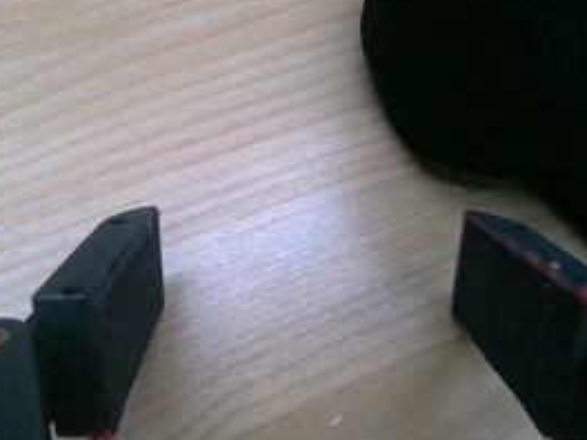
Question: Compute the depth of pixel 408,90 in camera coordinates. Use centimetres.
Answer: Maybe 17.6 centimetres.

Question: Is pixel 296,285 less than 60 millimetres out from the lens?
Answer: Nope.

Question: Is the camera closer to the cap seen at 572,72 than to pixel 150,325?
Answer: Nope.

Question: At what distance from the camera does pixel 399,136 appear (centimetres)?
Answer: Depth: 18.7 centimetres.

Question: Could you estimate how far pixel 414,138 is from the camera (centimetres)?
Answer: 18.2 centimetres.

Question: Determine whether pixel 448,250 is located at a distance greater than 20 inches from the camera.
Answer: Nope.

